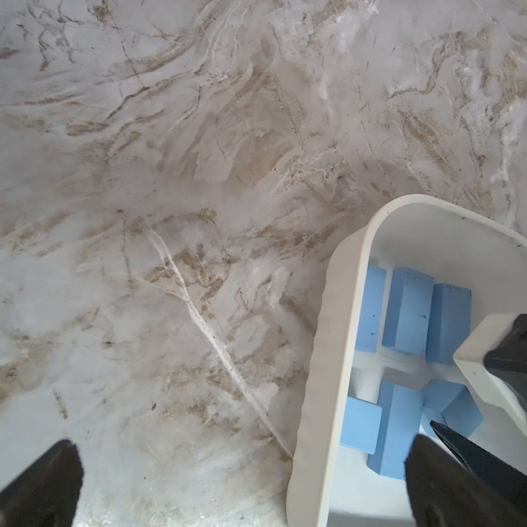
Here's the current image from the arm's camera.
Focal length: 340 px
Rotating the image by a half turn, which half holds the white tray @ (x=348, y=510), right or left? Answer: left
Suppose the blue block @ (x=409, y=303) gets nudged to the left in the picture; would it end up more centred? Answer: yes
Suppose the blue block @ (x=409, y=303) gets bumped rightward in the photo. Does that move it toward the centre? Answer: no
